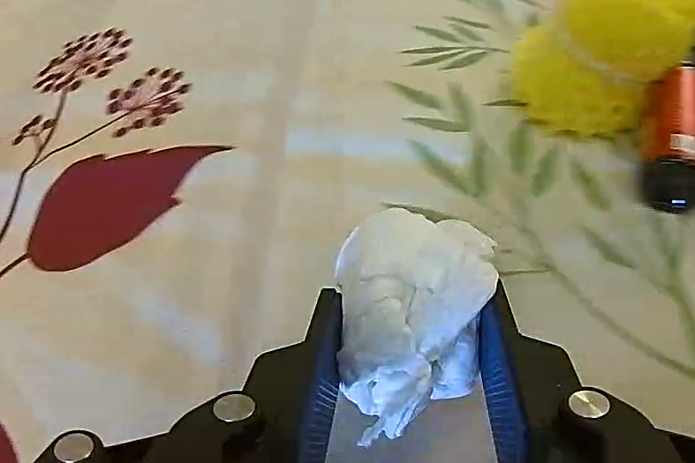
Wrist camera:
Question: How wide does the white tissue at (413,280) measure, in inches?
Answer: 1.0

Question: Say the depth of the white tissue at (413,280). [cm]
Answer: 10.5

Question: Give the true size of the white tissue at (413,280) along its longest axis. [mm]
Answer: 42

